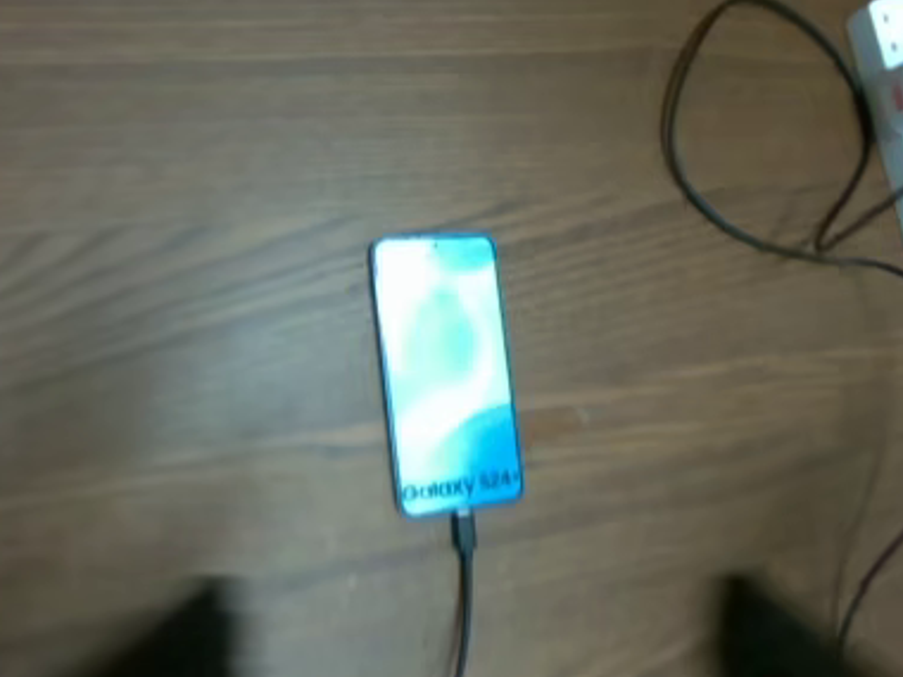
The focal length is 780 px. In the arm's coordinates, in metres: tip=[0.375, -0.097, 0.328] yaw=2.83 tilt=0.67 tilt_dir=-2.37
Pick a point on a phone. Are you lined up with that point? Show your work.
Phone: pixel (450, 412)
Spot straight below the gripper: (235, 481)
Gap right in the image ≈ 0.116 m
Gap up in the image ≈ 0.038 m
Image right, in the arm's axes = (cos(yaw), sin(yaw)) = (cos(2.83), sin(2.83)) = (-0.952, 0.307)
Image up, in the arm's axes = (-sin(yaw), cos(yaw)) = (-0.307, -0.952)
Move = gap right × image right + gap up × image up = 0.116 × (-0.952, 0.307) + 0.038 × (-0.307, -0.952) = (-0.122, -0.001) m
Target = tip + move = (0.375, -0.097) + (-0.122, -0.001) = (0.253, -0.098) m
Distance to move = √((-0.122)² + (-0.001)²) = 0.122 m
Lined up (within 0.02 m)? 0.122 ≥ 0.02, so no
